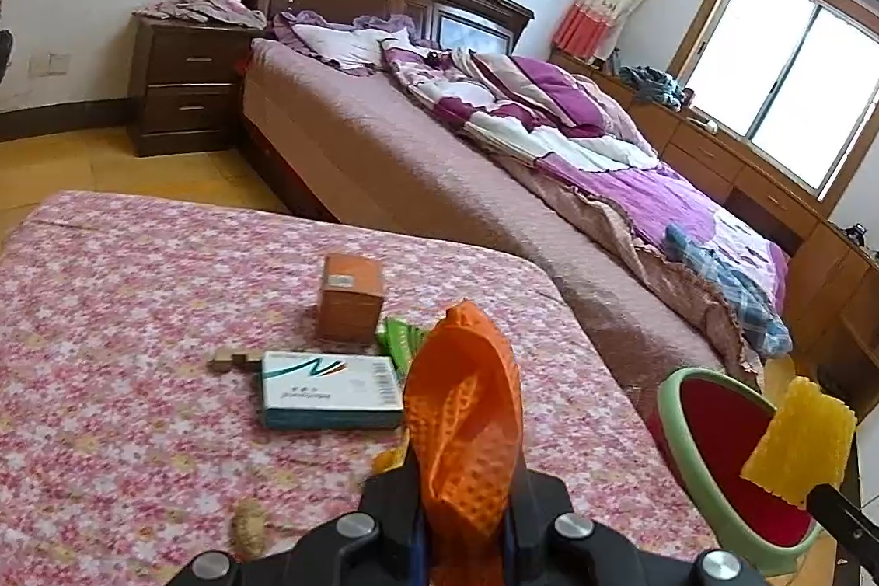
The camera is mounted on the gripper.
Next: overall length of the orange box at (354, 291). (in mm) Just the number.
64

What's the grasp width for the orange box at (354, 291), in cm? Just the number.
4.5

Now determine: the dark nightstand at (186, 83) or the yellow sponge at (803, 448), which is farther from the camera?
dark nightstand

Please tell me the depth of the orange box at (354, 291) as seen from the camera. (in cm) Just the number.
32.3

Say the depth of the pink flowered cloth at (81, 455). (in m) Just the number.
0.190

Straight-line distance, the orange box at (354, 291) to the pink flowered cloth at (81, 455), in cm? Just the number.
21.1

